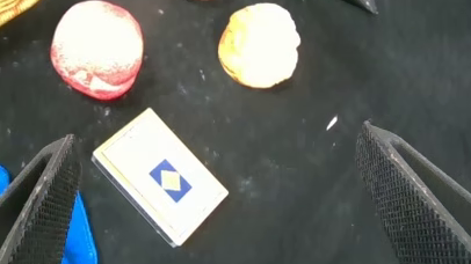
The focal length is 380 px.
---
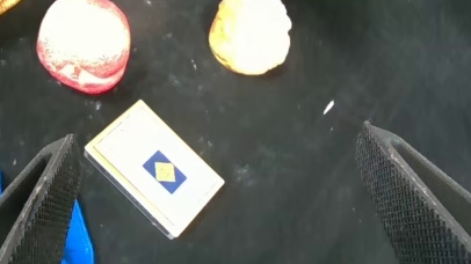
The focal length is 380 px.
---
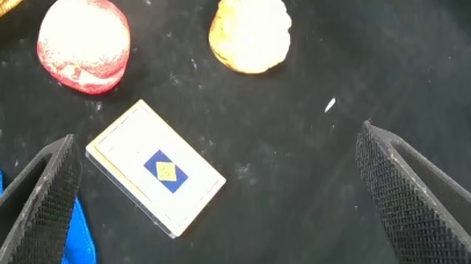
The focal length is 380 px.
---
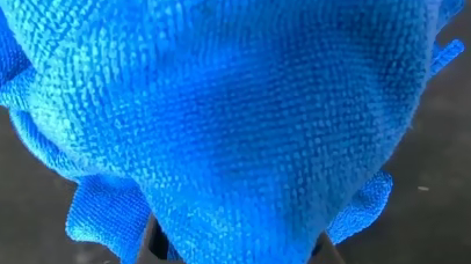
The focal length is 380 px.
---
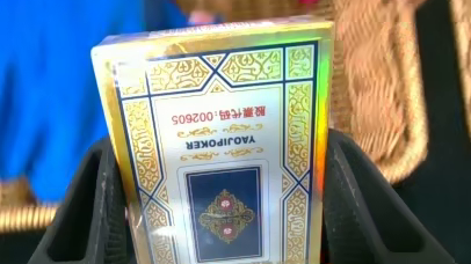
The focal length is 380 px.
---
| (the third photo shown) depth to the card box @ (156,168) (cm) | 28.4 |
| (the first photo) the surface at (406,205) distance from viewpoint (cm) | 9.9 |
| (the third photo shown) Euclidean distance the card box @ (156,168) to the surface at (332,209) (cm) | 17.3 |
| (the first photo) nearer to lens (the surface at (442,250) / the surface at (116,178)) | surface at (442,250) |
